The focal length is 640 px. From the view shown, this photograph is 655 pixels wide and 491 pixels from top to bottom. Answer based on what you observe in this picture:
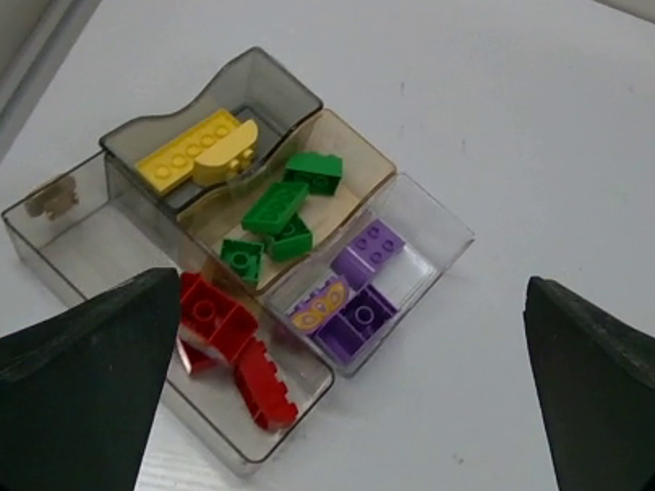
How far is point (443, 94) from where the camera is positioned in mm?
644

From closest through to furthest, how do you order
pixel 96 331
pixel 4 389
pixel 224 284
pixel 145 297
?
pixel 4 389
pixel 96 331
pixel 145 297
pixel 224 284

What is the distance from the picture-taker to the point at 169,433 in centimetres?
43.7

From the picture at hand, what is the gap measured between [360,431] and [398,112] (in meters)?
0.309

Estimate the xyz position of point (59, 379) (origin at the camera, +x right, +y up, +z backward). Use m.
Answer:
(-0.040, -0.020, -0.098)

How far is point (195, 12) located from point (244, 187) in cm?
23.0

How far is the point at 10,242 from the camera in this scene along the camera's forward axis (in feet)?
1.556

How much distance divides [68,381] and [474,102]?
0.604 metres

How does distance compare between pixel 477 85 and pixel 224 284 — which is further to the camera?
pixel 477 85

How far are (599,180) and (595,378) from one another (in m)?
0.596

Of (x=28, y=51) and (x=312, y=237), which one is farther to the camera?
(x=28, y=51)

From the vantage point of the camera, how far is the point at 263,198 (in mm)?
511

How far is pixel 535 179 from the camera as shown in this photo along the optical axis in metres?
0.619

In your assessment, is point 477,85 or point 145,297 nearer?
point 145,297

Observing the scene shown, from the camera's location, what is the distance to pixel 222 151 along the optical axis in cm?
50.8

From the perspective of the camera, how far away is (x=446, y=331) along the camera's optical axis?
51.7 cm

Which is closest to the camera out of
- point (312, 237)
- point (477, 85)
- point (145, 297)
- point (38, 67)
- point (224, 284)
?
point (145, 297)

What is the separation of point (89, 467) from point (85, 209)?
410mm

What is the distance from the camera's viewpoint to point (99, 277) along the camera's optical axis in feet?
1.557

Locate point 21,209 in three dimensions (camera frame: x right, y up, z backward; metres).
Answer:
(-0.207, 0.025, -0.446)

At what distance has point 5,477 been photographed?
3.36 inches

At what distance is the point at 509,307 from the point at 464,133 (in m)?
0.186

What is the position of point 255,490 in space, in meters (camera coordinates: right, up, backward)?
(-0.047, -0.161, -0.432)
